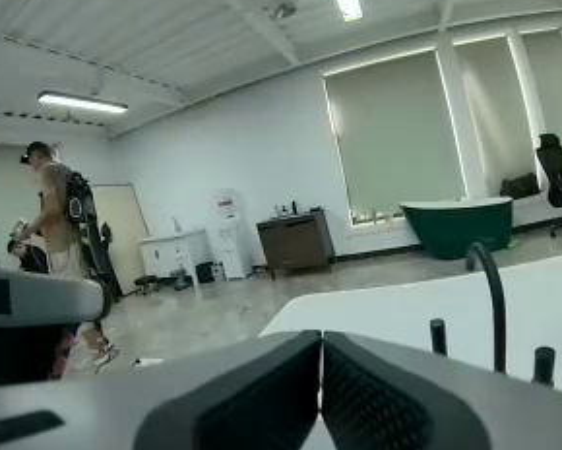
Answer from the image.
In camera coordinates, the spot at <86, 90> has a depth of 3.73 metres.
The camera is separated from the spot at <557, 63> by 2.61 metres.
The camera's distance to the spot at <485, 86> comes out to 3.16 metres.
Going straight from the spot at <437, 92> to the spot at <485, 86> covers 0.71 metres.
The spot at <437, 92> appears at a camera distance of 3.51 metres.
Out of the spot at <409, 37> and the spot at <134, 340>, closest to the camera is the spot at <134, 340>.
